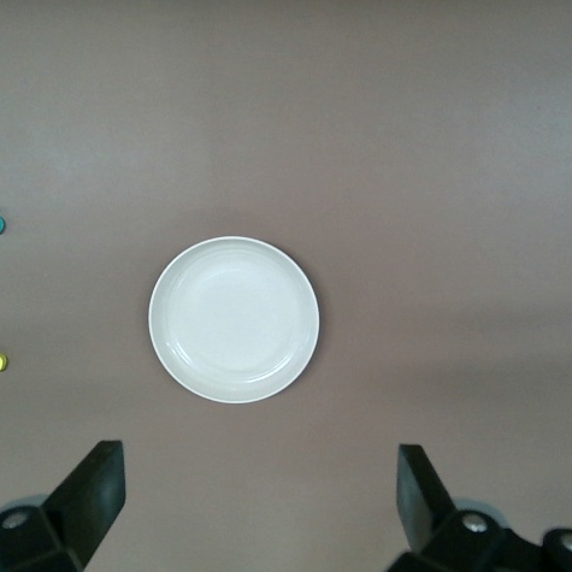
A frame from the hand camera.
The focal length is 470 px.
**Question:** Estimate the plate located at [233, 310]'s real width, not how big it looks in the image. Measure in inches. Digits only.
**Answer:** 7.8

